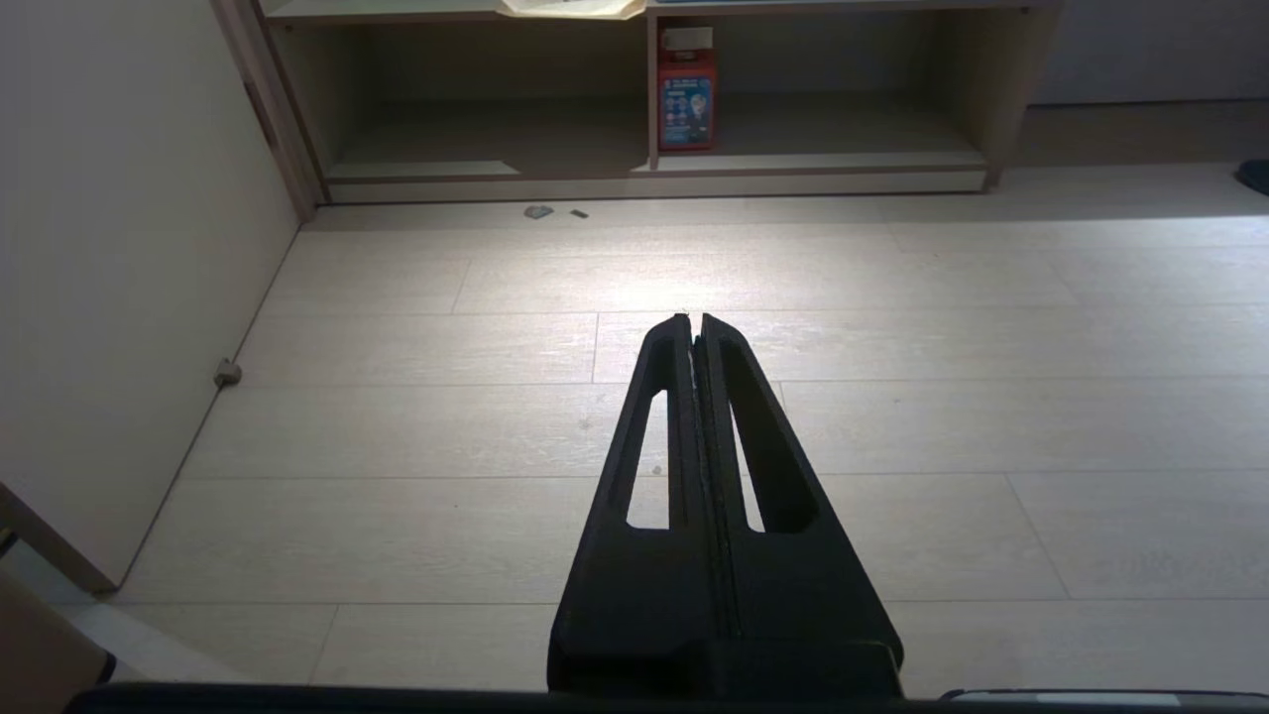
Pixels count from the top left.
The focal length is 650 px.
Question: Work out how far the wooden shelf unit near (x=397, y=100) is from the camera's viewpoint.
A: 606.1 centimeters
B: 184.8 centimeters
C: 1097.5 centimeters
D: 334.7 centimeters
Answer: B

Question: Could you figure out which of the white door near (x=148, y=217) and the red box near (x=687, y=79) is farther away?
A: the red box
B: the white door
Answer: A

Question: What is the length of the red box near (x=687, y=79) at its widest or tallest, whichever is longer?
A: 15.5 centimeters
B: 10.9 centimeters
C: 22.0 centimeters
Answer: C

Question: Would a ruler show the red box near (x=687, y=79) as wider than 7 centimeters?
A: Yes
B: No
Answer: A

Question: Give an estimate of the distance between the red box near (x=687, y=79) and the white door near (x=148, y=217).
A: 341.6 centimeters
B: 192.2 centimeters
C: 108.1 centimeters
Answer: C

